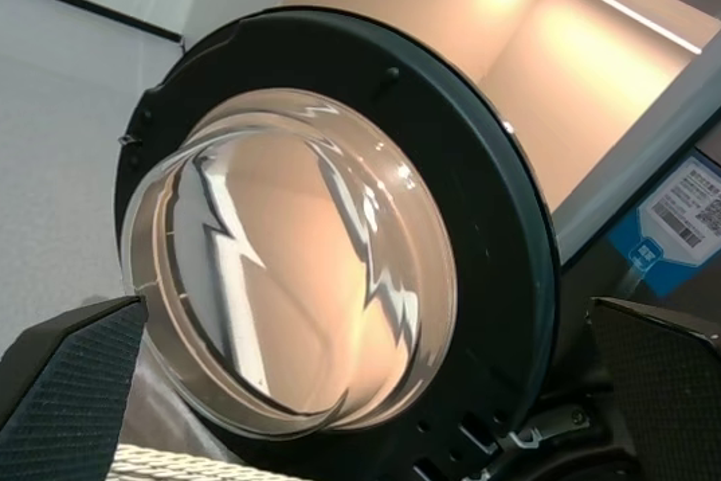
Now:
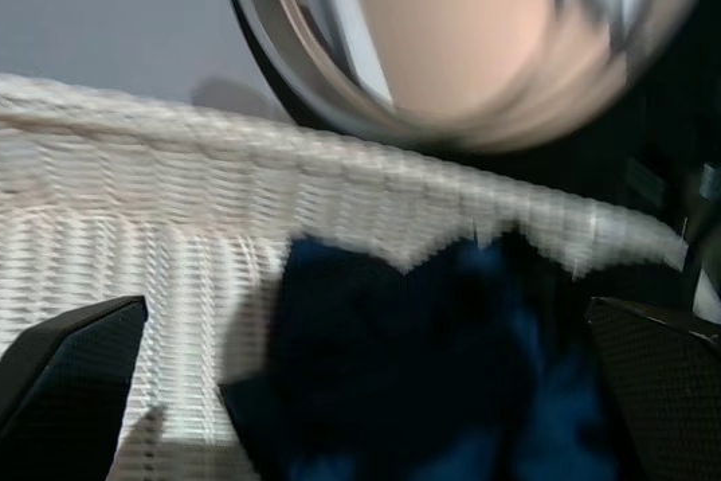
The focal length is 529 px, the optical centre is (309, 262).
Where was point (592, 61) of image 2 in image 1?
[387, 392]
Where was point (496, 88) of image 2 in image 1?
[320, 401]
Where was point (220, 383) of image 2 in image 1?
out of view
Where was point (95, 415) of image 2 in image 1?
on the gripper
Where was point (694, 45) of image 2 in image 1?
[449, 395]
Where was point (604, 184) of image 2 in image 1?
[402, 475]
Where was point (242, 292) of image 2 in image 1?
out of view
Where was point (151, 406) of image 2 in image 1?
out of view
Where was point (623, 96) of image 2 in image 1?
[409, 416]
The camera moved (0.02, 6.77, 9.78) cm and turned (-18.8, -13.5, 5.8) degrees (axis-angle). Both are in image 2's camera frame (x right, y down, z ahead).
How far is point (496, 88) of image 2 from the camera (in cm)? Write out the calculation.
Same point in image 1: (320, 401)
Lens distortion: small
With the camera's turn undone = (320, 401) rotated by (18.8, 13.5, -5.8) degrees = (452, 217)
Shift in y = 217 - 88 = 129 px
Pixels from centre = 217 - 262 = -45 px
Depth = (focal length * move down - pixels from centre * move ahead) / shift = (529 * 6.77 - (-45) * 9.78) / 129 = (3581.33 - (-440.1)) / 129 = 4021.43 / 129 = 31.2 cm
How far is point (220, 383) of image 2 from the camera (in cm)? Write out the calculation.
Same point in image 1: out of view, so can't triangulate
Depth ≈ 23.7 cm
